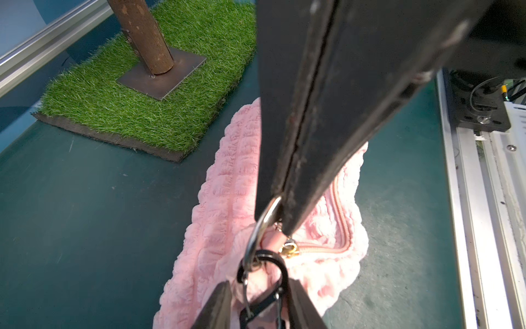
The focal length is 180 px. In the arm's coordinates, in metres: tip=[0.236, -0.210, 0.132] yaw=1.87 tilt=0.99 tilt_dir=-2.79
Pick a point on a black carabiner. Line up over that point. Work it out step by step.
Black carabiner: pixel (267, 298)
Spot straight below the gripper: (260, 278)
Gap right in the image ≈ 0.005 m
Gap up in the image ≈ -0.008 m
Image right, in the arm's axes = (cos(yaw), sin(yaw)) = (cos(1.87), sin(1.87)) = (-0.295, 0.956)
Image up, in the arm's axes = (-sin(yaw), cos(yaw)) = (-0.956, -0.295)
Move = gap right · image right + gap up · image up = 0.005 · (-0.295, 0.956) + (-0.008) · (-0.956, -0.295) = (0.006, 0.007) m
New position = tip + move = (0.236, -0.210) + (0.006, 0.007) = (0.242, -0.203) m
Length of the move = √(0.006² + 0.007²) = 0.009 m
Already lined up (within 0.02 m)? 0.009 < 0.02, so yes
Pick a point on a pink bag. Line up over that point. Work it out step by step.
Pink bag: pixel (331, 240)
Spot straight below the gripper: (260, 278)
Gap right in the image ≈ 0.045 m
Gap up in the image ≈ 0.022 m
Image right, in the arm's axes = (cos(yaw), sin(yaw)) = (cos(1.87), sin(1.87)) = (-0.295, 0.956)
Image up, in the arm's axes = (-sin(yaw), cos(yaw)) = (-0.956, -0.295)
Move = gap right · image right + gap up · image up = 0.045 · (-0.295, 0.956) + 0.022 · (-0.956, -0.295) = (-0.034, 0.037) m
New position = tip + move = (0.236, -0.210) + (-0.034, 0.037) = (0.202, -0.173) m
Length of the move = √((-0.034)² + 0.037²) = 0.050 m
Already lined up (within 0.02 m)? 0.050 ≥ 0.02, so no
